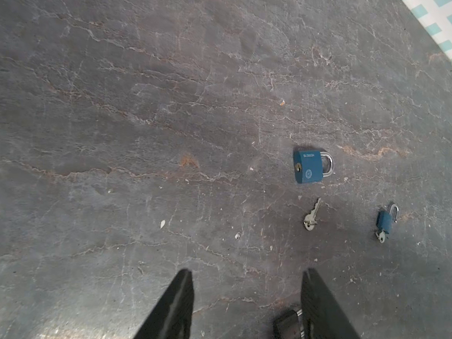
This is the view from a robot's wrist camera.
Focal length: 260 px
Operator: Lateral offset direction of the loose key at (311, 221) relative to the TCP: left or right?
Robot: To bring the tool in line with the loose key at (311, 221), nudge it right.
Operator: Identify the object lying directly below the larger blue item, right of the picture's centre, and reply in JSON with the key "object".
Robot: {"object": "key"}
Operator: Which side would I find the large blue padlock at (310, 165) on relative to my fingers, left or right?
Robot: Horizontally, the large blue padlock at (310, 165) is offset from the gripper to the right.
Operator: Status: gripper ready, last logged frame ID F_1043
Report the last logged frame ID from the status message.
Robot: F_1043
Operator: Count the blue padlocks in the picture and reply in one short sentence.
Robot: There are two blue padlocks.
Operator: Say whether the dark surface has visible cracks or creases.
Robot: Yes, it does.
